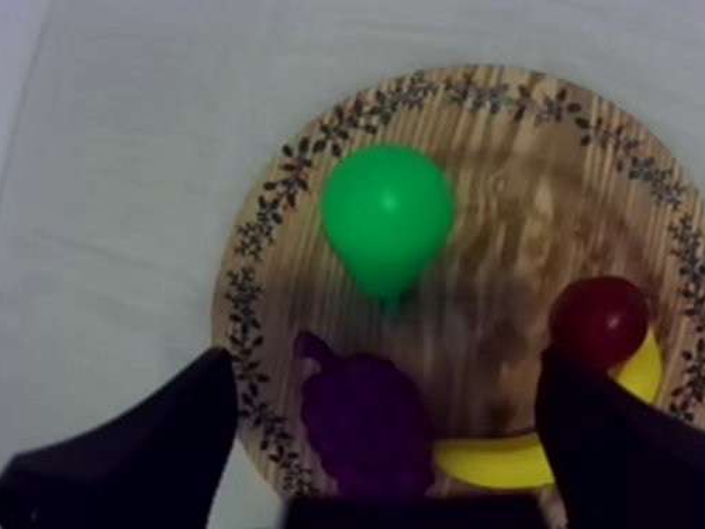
The estimated depth of the small red fruit near [600, 322] from the camera is 27.2 cm.
The camera sees the green pear near [386, 218] at a depth of 27.4 cm.
In the real scene, the green pear near [386, 218] and the small red fruit near [600, 322] are separated by 12.9 cm, point to point.
Between the round wooden board near [511, 197] and the banana near [511, 455], the distance is 15.4 cm.
The z-distance from the camera to the round wooden board near [511, 197] is 31.7 cm.
